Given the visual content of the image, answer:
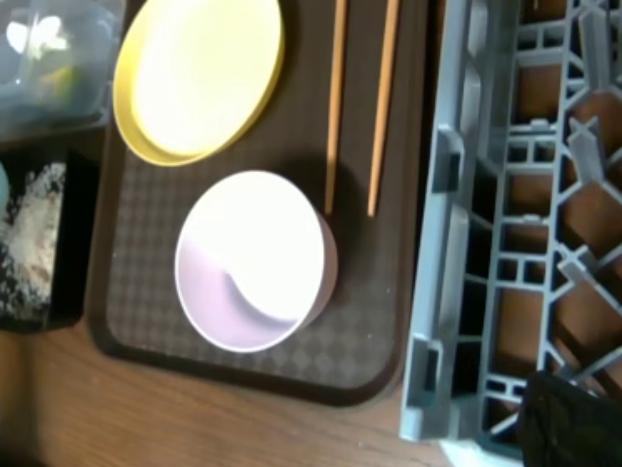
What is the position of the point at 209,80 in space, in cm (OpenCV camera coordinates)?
(-8.7, -13.0, 45.3)

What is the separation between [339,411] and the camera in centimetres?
35.5

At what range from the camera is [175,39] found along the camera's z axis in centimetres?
47.8

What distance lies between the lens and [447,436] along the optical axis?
26.0cm

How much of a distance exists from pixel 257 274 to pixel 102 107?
26.0cm

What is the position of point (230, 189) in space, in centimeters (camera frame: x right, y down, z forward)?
(-5.6, -3.0, 37.0)

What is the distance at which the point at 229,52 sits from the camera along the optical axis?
447 mm

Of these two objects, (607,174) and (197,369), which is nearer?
(607,174)

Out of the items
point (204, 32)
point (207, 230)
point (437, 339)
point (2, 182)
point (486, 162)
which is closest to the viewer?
point (437, 339)

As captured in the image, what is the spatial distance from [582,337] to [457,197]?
0.362 feet

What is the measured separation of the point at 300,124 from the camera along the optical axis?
1.323 ft

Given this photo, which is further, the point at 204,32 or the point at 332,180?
the point at 204,32

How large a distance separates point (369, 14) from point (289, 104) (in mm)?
85

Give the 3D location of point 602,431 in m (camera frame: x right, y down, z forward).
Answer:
(0.038, 0.026, 0.077)

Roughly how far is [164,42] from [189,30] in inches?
1.18

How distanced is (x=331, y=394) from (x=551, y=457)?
0.940ft

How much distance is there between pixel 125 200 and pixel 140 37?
0.15 metres

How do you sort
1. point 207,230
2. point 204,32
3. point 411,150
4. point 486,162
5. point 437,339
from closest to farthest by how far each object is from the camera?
point 437,339 → point 486,162 → point 411,150 → point 207,230 → point 204,32

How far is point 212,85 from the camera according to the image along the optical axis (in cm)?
45.0

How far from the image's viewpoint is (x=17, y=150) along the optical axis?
22.78 inches

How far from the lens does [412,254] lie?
13.65 inches

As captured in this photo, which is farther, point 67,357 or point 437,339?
point 67,357

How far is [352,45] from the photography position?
391 millimetres
